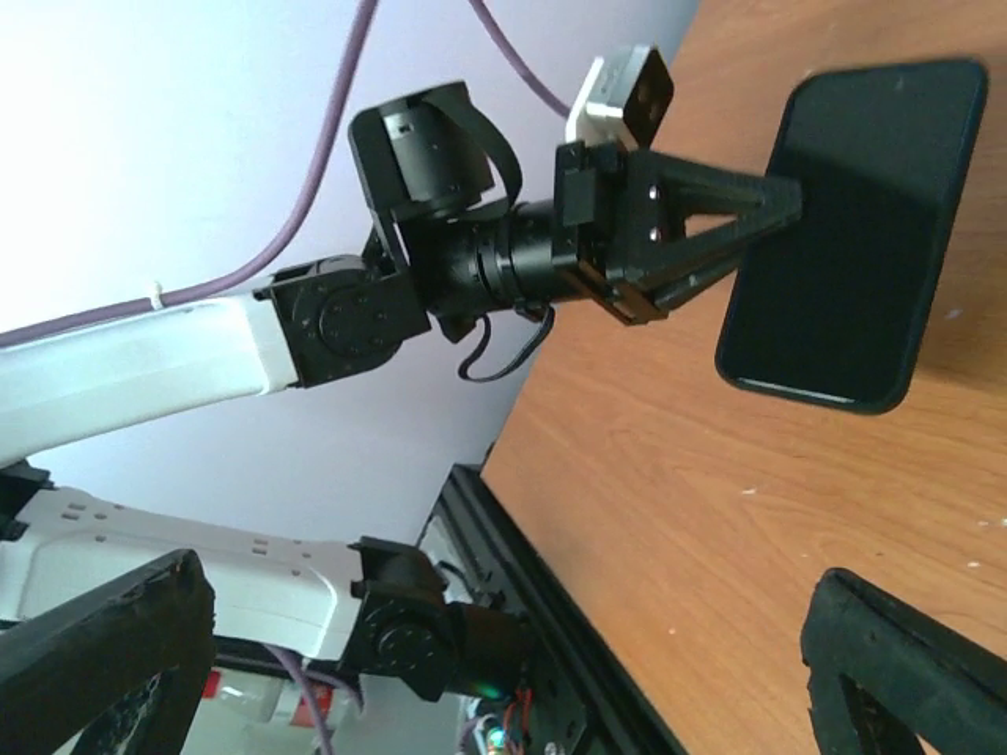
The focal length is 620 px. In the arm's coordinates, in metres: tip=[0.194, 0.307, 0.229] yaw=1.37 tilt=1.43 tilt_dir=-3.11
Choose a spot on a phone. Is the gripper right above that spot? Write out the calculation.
Phone: pixel (834, 294)
Going straight down, the gripper lands: right of the image
Gap right in the image ~ 0.019 m (measured in the arm's xy plane; from this camera angle, the point appears left of the landing spot)
Gap up in the image ~ 0.167 m
Image right, in the arm's axes = (cos(yaw), sin(yaw)) = (cos(1.37), sin(1.37)) = (0.199, 0.980)
Image up, in the arm's axes = (-sin(yaw), cos(yaw)) = (-0.980, 0.199)
Move = gap right * image right + gap up * image up = 0.019 * (0.199, 0.980) + 0.167 * (-0.980, 0.199) = (-0.160, 0.052) m
Target = tip + move = (0.194, 0.307) + (-0.160, 0.052) = (0.034, 0.359) m
Distance to move = sqrt((-0.160)**2 + 0.052**2) = 0.168 m
Lined up (within 0.02 m)? 0.168 >= 0.02, so no
